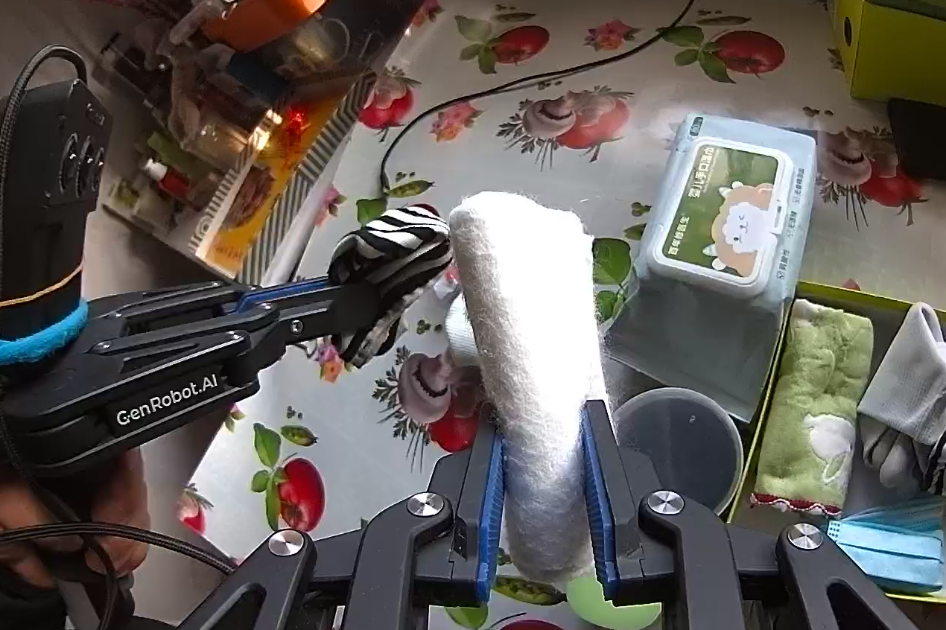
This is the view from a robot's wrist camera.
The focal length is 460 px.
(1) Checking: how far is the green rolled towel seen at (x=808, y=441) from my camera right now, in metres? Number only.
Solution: 0.188
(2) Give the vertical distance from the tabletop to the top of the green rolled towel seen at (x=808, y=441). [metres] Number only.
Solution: 0.043
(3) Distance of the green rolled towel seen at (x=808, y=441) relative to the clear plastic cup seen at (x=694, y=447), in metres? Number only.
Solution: 0.061
